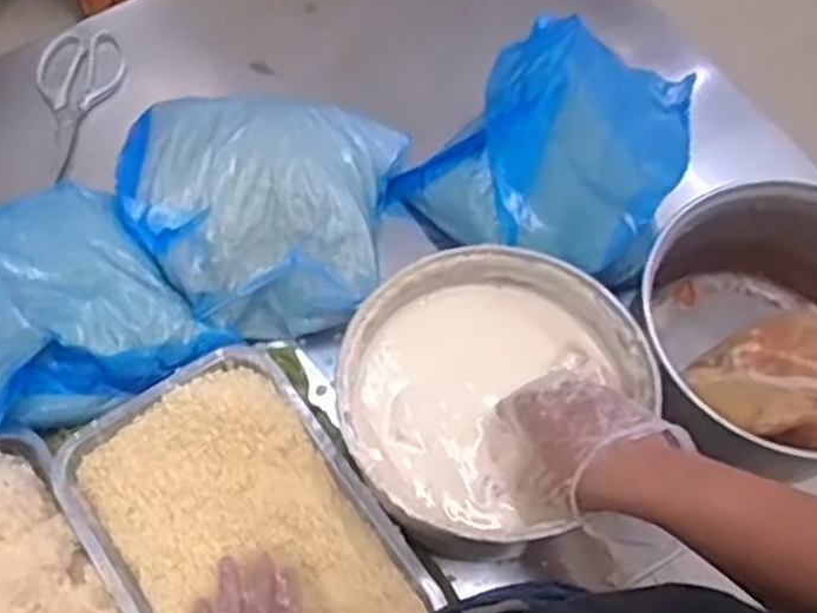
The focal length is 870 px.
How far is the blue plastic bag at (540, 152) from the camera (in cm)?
72.9
